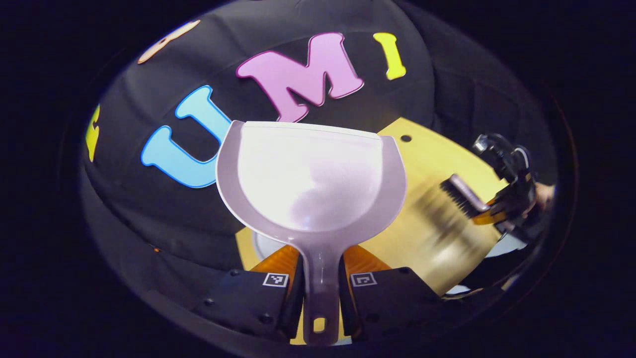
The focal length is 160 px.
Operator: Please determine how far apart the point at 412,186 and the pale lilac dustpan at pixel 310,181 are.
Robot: approx. 32.7 cm
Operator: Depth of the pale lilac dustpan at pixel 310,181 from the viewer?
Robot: approx. 16.2 cm
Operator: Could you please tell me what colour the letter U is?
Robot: The letter U is light blue.
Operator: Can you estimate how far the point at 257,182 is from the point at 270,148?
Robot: approx. 4.2 cm
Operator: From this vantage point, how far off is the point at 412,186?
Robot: approx. 36.5 cm
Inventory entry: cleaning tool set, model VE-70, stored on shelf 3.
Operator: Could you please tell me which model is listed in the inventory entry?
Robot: The model listed is VE-70.
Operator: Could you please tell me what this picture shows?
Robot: A gripper is holding a dustpan by its handle over a yellow board and a dark cloth with colourful letters on it, while another device holds a brush on the right.
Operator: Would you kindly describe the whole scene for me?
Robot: In this wide-angle view, a gripper holds a pale lilac dustpan in the centre. Behind it, a black cloth is decorated with colourful letters, including a U, an M and an I. A yellow board lies beneath and to the right, where another device holds a dark-bristled brush.
